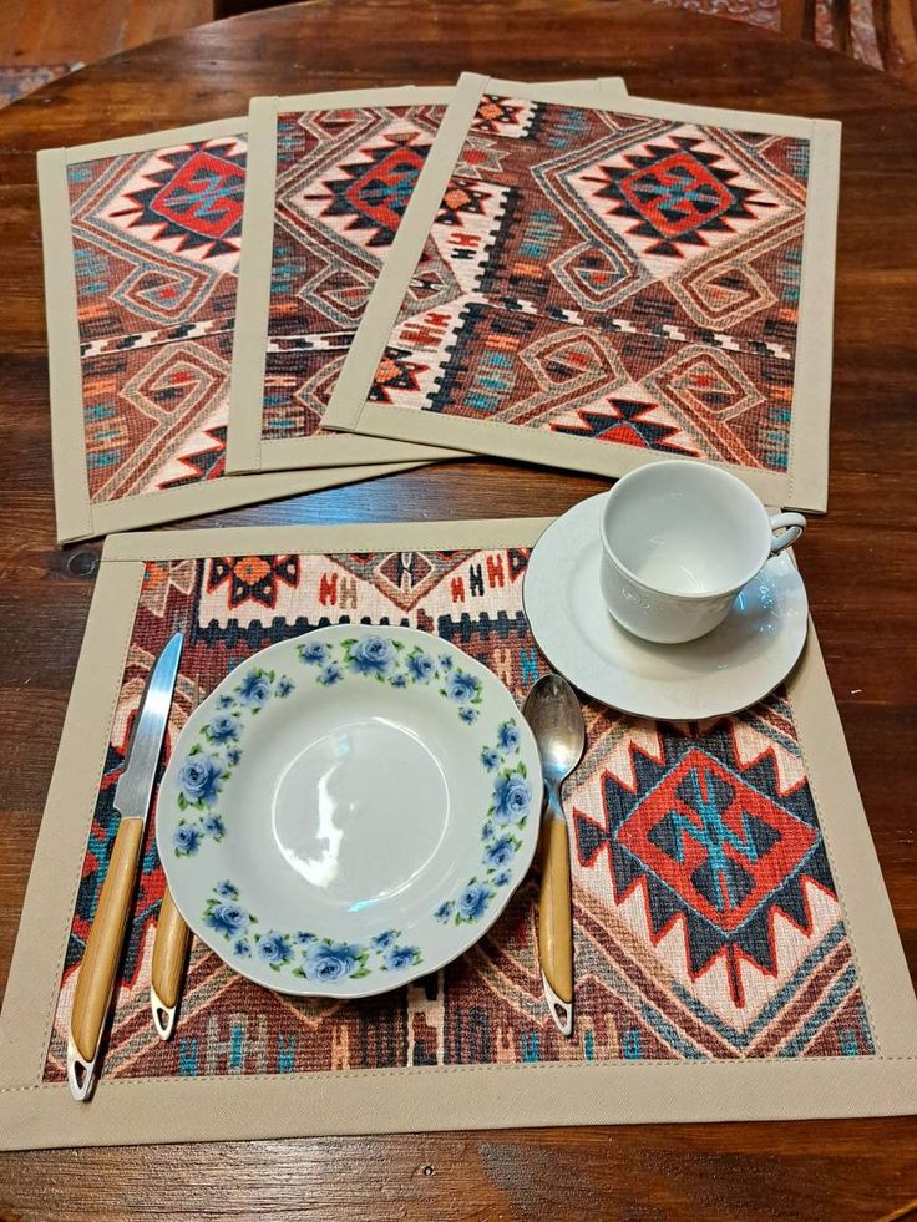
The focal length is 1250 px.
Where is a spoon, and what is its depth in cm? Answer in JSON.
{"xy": [555, 838], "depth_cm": 60.7}
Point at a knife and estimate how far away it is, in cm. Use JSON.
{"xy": [120, 876], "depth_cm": 59.9}
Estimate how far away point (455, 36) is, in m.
0.983
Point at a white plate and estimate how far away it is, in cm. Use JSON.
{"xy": [350, 811], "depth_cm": 60.8}
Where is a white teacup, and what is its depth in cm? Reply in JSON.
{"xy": [683, 548], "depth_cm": 66.9}
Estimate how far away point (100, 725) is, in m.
0.652
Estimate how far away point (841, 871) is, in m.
0.611
